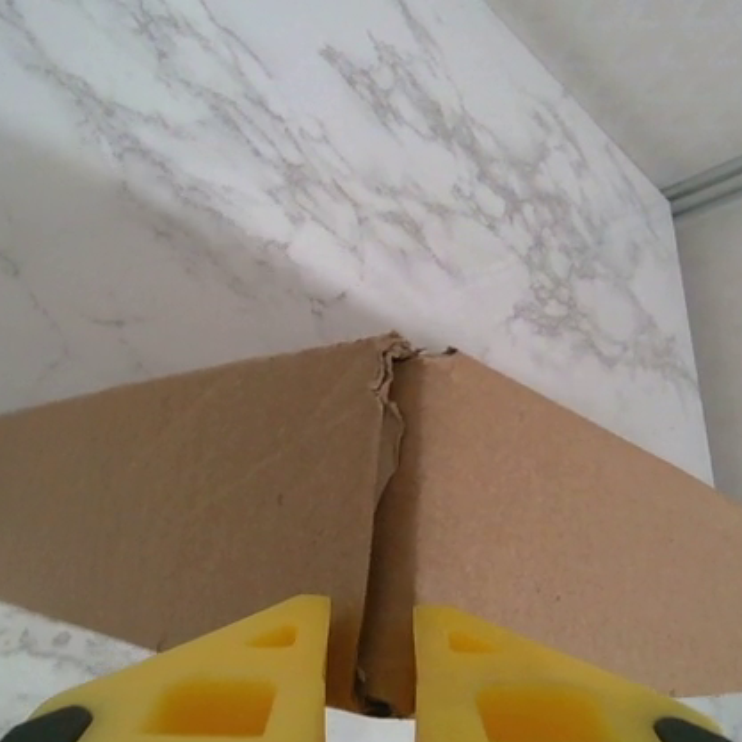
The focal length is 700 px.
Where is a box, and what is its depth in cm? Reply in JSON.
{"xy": [379, 475], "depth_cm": 10.1}
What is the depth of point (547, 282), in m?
0.518
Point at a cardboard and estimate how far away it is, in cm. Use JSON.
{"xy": [146, 515], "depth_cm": 13.7}
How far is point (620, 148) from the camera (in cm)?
76.7
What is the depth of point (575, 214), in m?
0.587
